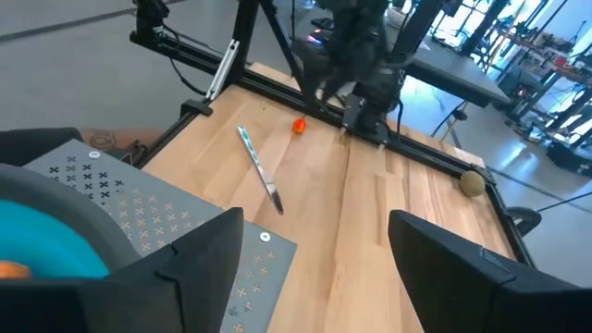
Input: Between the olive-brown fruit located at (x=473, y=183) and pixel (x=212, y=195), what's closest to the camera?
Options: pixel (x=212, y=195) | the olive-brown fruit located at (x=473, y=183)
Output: pixel (x=212, y=195)
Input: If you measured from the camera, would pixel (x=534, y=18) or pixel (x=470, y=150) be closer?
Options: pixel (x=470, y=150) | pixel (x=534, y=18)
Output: pixel (x=470, y=150)
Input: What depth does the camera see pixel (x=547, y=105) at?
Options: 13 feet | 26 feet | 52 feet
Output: 13 feet
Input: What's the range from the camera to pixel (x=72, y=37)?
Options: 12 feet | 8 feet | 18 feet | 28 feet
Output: 8 feet
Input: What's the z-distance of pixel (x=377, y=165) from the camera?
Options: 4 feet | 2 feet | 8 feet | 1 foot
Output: 2 feet
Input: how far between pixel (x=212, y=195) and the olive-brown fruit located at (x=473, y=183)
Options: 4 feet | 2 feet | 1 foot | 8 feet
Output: 2 feet
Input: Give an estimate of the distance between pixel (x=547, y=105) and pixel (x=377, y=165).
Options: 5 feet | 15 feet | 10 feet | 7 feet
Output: 15 feet
